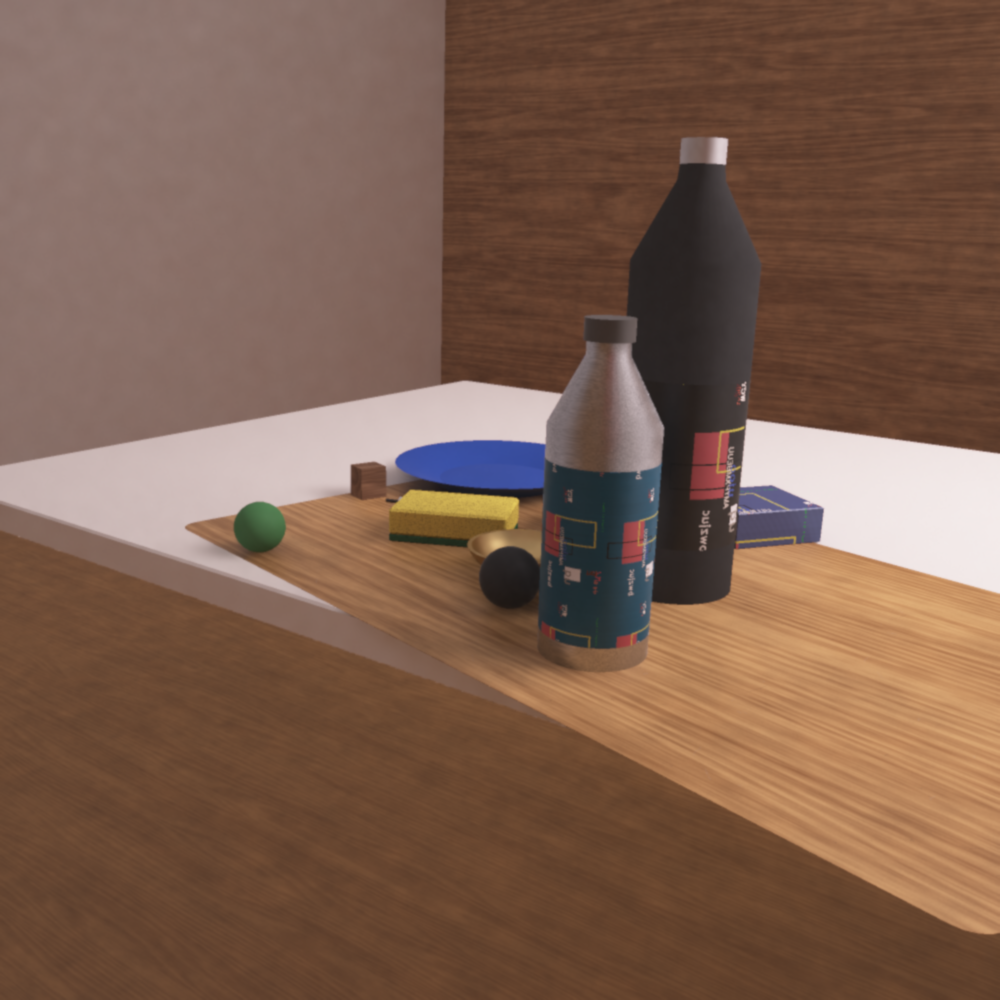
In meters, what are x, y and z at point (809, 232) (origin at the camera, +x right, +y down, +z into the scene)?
(1.142, -0.987, 3.684)

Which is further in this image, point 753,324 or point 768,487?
point 768,487

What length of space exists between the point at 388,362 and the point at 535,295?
28.23 inches

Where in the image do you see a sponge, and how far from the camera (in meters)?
[449, 517], 0.804 meters

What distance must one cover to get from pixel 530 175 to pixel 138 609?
273.6 centimetres

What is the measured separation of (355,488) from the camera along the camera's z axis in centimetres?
94.3

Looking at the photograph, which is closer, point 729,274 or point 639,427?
point 639,427

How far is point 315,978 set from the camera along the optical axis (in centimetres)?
122.6

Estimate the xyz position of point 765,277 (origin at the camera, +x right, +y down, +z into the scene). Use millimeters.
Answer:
(1013, -849, 3811)

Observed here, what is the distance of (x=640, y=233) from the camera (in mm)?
4063

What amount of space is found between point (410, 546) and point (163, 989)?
2.475ft

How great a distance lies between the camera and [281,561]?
764 millimetres

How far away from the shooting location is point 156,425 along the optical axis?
349.7 cm

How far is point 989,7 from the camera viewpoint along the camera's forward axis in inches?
126.79

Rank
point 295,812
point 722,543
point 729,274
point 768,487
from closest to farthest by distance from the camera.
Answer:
1. point 729,274
2. point 722,543
3. point 768,487
4. point 295,812

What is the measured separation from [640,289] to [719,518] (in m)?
0.165

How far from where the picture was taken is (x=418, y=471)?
99.7 centimetres

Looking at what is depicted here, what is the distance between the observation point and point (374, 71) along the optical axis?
13.366ft
